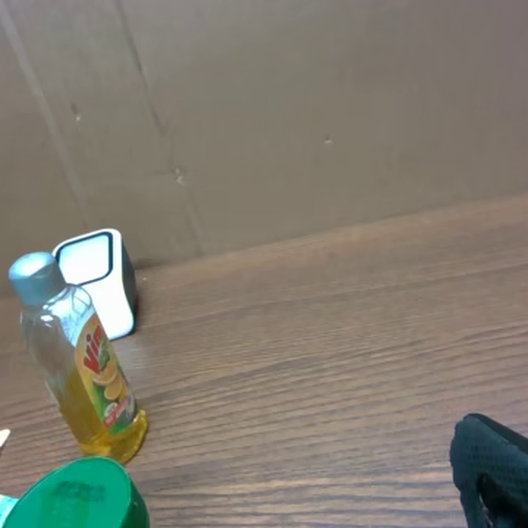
Wrist-cam up/down from the tool axis toward the green-lidded jar: down
the green-lidded jar lateral displacement from the gripper axis: 2.7 inches left
L/R of the bottle located at x=69, y=345 w.r.t. gripper: left
approach-axis distance from the gripper tips to the bottle located at x=69, y=345: 7.5 inches
